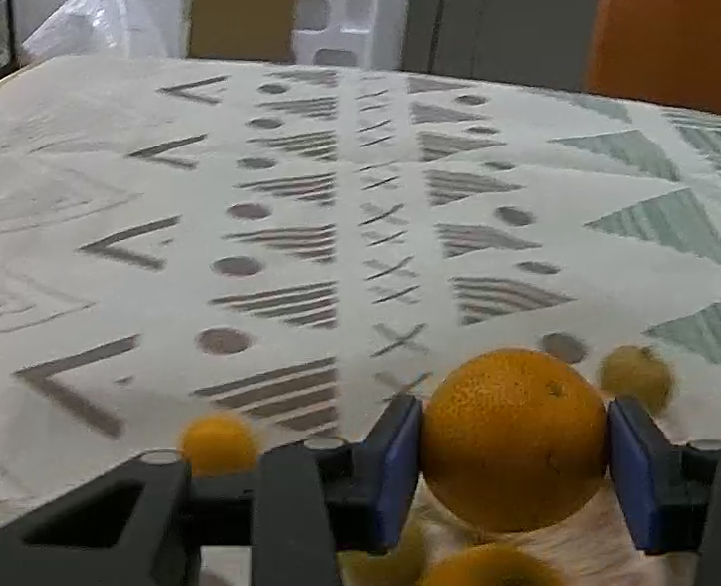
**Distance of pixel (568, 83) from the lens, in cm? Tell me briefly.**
Looking through the camera, pixel (568, 83) is about 161.7 centimeters away.

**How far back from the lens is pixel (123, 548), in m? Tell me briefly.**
The camera sees pixel (123, 548) at a depth of 0.078 meters.

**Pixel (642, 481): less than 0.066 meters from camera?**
No

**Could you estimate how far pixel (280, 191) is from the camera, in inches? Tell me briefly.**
Pixel (280, 191) sits 13.5 inches from the camera.

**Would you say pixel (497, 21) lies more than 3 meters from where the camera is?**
No

